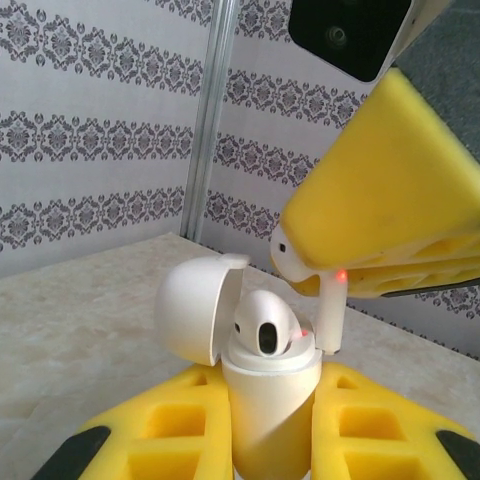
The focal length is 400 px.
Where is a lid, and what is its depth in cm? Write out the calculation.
Position in the image: (199, 292)
Endpoints: (182, 357), (208, 257)
Apparent size = sqrt((208 - 182)**2 + (357 - 257)**2) = 103 px
Real size ~ 2.1 cm
Distance from the camera = focal length * real size / apparent size = 400 * 2.1 / 103 = 8.2 cm
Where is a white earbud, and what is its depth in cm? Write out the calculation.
Position in the image: (266, 324)
Endpoints: (241, 299), (286, 347)
Apparent size = sqrt((286 - 241)**2 + (347 - 299)**2) = 66 px
Real size ~ 1.3 cm
Distance from the camera = focal length * real size / apparent size = 400 * 1.3 / 66 = 7.9 cm
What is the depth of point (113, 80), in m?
0.650
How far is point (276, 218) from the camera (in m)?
0.851
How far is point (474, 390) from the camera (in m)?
0.559
